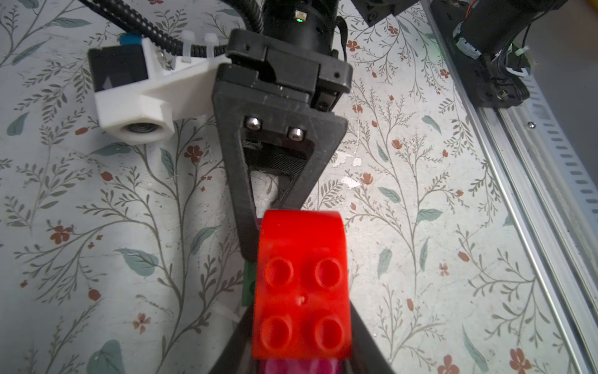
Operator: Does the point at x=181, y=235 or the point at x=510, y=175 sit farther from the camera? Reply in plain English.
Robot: It would be the point at x=510, y=175.
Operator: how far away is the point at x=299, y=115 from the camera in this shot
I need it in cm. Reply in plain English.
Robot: Maybe 10.9 cm.
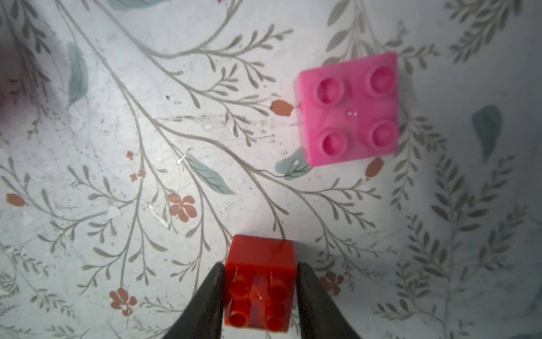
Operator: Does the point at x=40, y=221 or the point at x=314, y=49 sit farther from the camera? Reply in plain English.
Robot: It would be the point at x=40, y=221.
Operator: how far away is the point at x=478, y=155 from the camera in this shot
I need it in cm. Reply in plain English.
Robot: Maybe 8.5 cm.
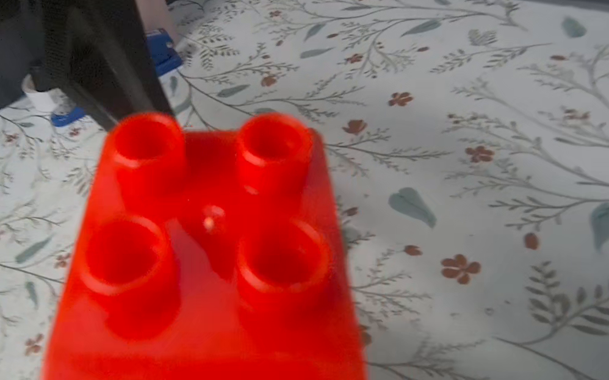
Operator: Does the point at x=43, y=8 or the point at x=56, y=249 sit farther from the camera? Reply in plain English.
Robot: It would be the point at x=56, y=249.
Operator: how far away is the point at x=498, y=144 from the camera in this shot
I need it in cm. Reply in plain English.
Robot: Maybe 28.2 cm.
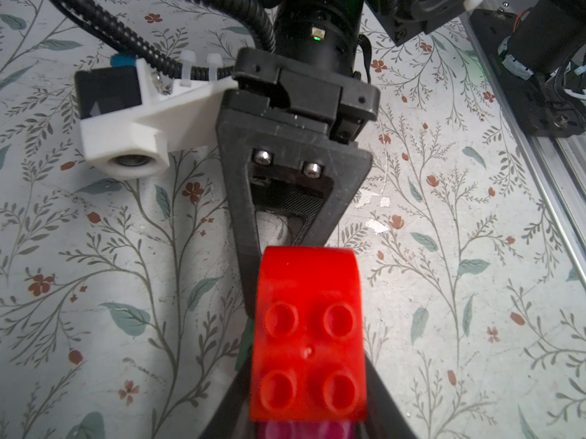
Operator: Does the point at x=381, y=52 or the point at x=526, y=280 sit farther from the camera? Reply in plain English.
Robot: It would be the point at x=381, y=52.
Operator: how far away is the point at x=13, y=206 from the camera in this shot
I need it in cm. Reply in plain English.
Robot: Maybe 18.1 cm.
